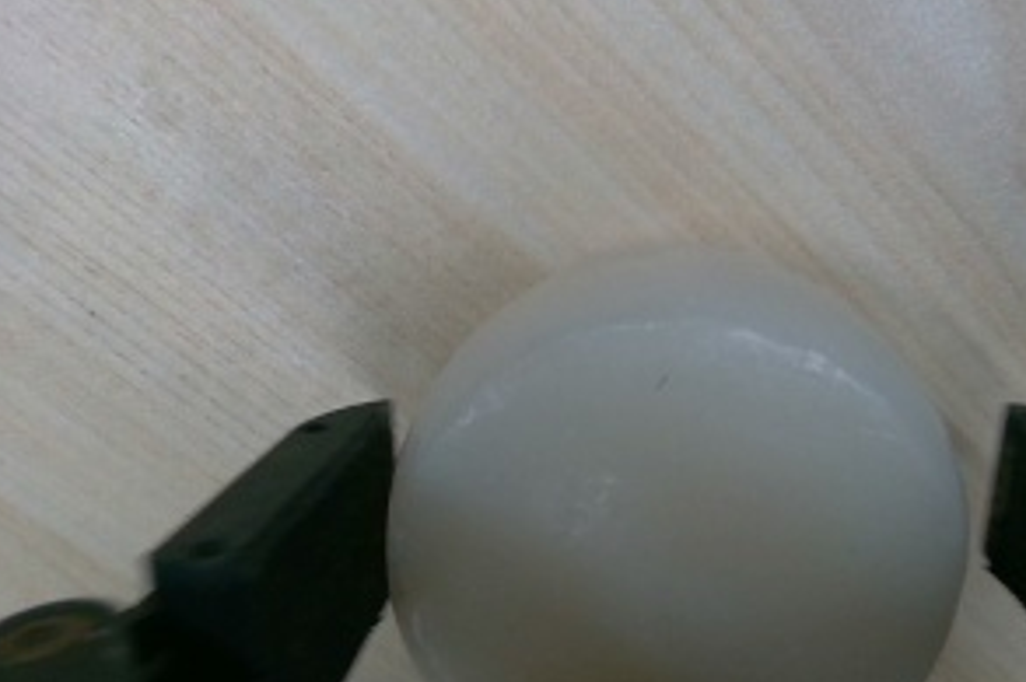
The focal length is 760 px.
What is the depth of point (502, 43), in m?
0.10
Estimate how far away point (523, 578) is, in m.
0.08
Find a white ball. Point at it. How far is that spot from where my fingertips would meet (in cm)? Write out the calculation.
Where the fingertips would meet: at (689, 439), depth ~ 11.2 cm
White ball: at (677, 526), depth ~ 7.6 cm
Ahead = object depth - fingertip depth = 7.6 - 11.2 = -3.6 cm
Right of the fingertips ~ -0.4 cm
Down from the fingertips ~ 0.7 cm
Straight-line distance = sqrt(ahead**2 + right**2 + down**2) = sqrt((-3.6)**2 + (-0.4)**2 + 0.7**2) = 3.7 cm
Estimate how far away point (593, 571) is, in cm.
7.8
